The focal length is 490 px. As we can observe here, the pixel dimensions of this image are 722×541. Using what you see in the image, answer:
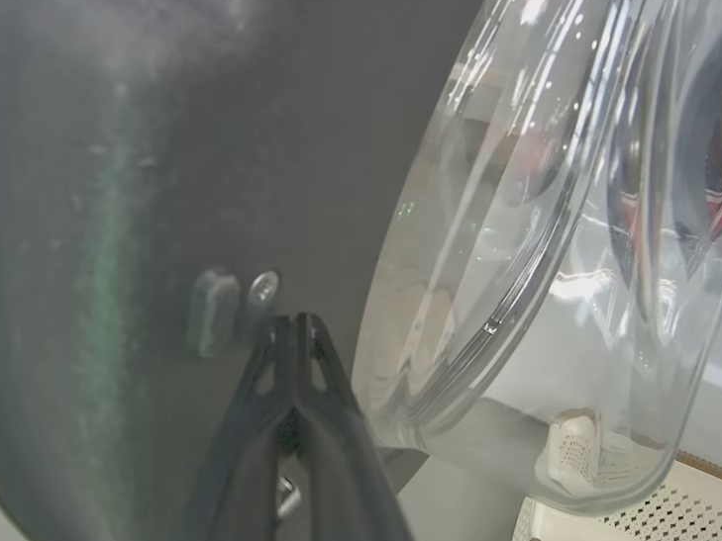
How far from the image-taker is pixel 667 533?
23.01 inches

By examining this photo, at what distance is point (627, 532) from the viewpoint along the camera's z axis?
597 mm

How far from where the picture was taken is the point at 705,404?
52.5 cm

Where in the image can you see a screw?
[262,286]

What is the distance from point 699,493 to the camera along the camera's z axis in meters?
0.545

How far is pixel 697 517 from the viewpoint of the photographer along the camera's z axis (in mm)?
559
